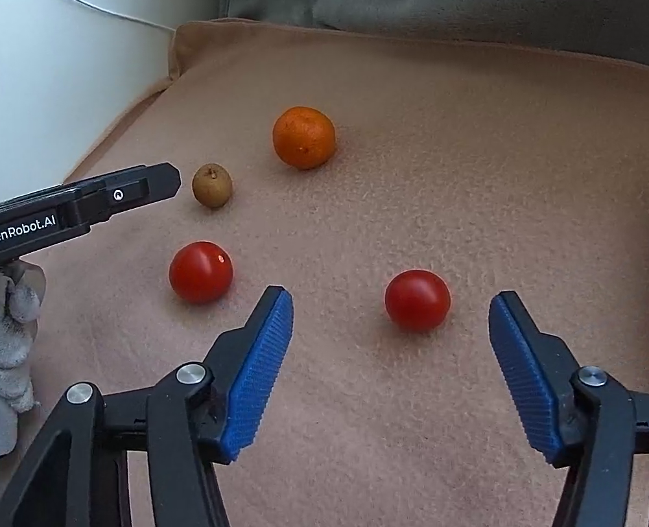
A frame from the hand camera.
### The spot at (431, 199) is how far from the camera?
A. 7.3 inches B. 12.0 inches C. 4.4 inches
A.

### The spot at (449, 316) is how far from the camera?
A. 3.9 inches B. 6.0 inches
B.

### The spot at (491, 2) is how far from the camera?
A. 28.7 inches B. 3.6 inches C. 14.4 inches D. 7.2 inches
D.

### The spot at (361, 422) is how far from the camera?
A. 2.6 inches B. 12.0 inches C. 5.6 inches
C.

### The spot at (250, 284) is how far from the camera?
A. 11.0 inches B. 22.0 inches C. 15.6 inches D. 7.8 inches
D.

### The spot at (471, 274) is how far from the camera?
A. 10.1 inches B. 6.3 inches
B.

